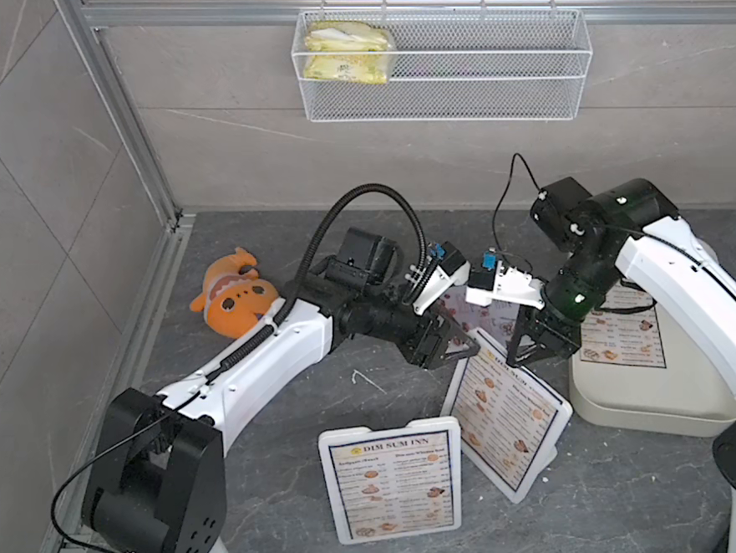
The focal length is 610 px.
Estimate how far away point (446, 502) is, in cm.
80.4
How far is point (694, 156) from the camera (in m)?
1.182
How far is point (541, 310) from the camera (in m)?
0.695
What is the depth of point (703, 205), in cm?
126.6
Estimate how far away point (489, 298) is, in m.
0.711
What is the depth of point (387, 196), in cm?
72.0
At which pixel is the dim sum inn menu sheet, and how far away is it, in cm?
(401, 484), 76.7 cm
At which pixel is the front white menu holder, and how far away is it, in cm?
(392, 483), 76.5 cm
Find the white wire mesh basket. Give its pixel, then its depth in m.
(353, 65), 0.885 m
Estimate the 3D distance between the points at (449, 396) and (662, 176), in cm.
65.7
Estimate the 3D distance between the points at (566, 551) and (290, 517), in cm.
38.5
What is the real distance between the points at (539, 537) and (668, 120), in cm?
74.7
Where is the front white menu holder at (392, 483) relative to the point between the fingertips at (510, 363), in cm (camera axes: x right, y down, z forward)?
-14.8, 15.0, 0.0
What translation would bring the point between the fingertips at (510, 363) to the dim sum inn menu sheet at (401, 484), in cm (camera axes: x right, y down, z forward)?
-13.6, 15.3, 0.3
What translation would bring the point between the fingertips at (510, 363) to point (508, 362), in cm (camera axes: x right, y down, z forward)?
-0.3, -0.3, -0.9
